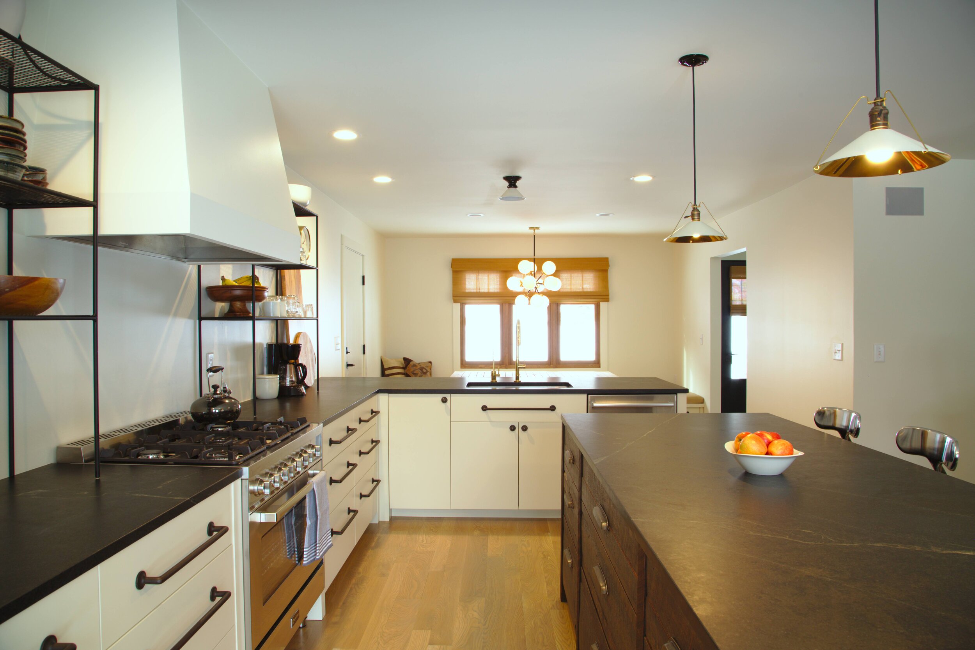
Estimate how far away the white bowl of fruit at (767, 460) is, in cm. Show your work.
Endpoints: (724, 445), (794, 460)
Actual size ≈ 20.7 cm
Size in pixels = √((794 − 724)² + (460 − 445)²) = 72 px
Focal length ≈ 540 px
Distance from the camera = focal length × actual size / size in pixels = 540 × 20.7 / 72 = 155.2 cm
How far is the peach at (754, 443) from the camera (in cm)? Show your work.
Endpoints: (738, 448), (767, 448)
Actual size ≈ 8.5 cm
Size in pixels = 767 − 738 = 29 px
Distance from the camera = focal length × actual size / size in pixels = 540 × 8.5 / 29 = 158.3 cm
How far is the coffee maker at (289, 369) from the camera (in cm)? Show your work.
Endpoints: (287, 342), (287, 396)
Actual size ≈ 31.7 cm
Size in pixels = 396 − 342 = 54 px
Distance from the camera = focal length × actual size / size in pixels = 540 × 31.7 / 54 = 317.0 cm
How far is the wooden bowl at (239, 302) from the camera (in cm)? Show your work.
Endpoints: (207, 294), (266, 295)
Actual size ≈ 28.1 cm
Size in pixels = √((266 − 207)² + (295 − 294)²) = 59 px
Distance from the camera = focal length × actual size / size in pixels = 540 × 28.1 / 59 = 257.2 cm
